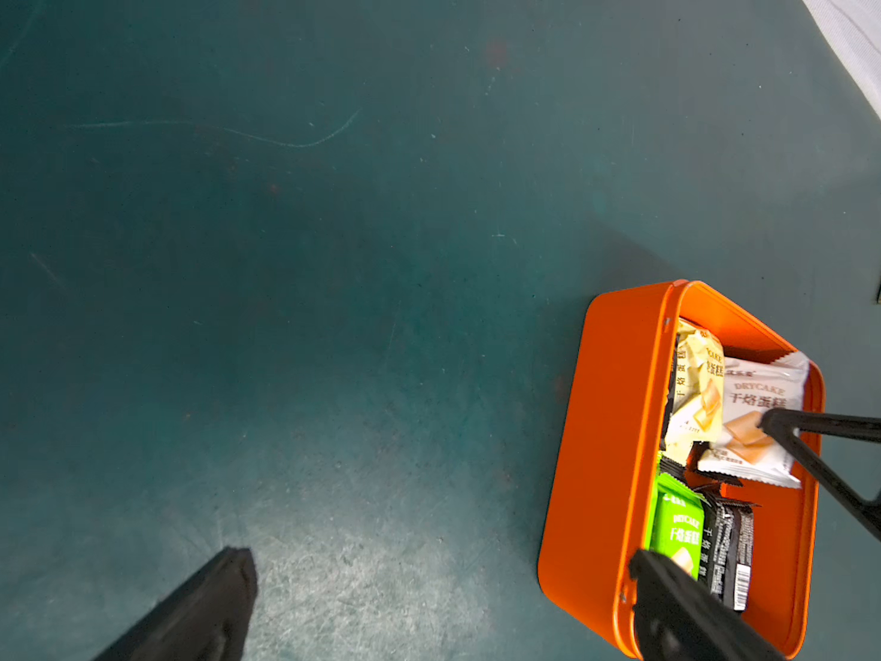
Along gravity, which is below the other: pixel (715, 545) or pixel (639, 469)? pixel (715, 545)
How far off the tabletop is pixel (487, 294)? 0.0 inches
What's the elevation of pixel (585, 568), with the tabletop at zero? 1.2 inches
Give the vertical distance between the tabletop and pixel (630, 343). 1.3 inches
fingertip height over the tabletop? 3.7 inches
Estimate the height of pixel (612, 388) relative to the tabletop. 1.1 inches
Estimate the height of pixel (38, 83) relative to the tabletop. 0.0 inches
